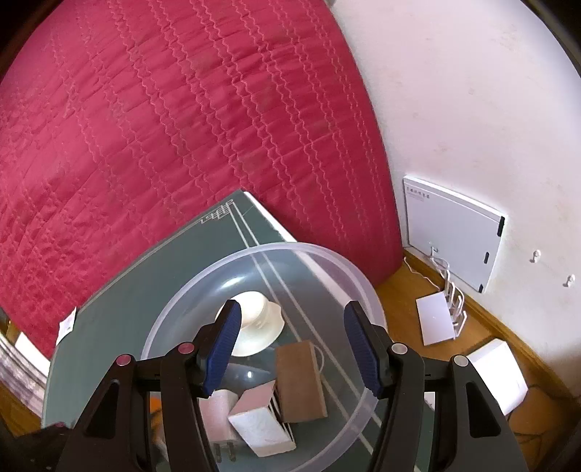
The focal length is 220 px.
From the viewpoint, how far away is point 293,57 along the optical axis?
0.45 meters

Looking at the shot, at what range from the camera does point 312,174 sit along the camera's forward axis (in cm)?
61.2

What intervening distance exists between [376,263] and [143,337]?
2.810 feet

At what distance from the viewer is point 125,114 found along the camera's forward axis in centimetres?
35.6

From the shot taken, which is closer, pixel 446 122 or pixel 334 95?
pixel 446 122

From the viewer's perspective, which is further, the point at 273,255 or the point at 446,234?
the point at 446,234

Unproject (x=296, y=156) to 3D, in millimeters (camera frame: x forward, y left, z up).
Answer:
(575, -15, 243)

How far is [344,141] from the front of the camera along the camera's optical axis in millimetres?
607

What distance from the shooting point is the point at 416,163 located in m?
0.62

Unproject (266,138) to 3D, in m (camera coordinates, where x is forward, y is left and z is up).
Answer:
(0.528, 0.063, 0.277)

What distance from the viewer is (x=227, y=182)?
0.54 metres

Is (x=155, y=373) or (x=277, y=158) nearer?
(x=155, y=373)

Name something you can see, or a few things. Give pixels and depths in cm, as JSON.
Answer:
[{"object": "white block", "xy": [260, 425], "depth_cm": 10.6}, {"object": "lid", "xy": [258, 327], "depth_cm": 16.9}, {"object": "brown block", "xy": [298, 381], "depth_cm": 13.0}, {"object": "white plug adapter", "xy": [218, 410], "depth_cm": 12.2}]

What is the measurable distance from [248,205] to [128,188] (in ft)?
1.08

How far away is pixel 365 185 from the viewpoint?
2.309ft

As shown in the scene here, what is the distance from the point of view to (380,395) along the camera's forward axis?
6.0cm

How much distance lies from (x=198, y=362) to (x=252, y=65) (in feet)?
2.01

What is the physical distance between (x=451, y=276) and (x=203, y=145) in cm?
93.6
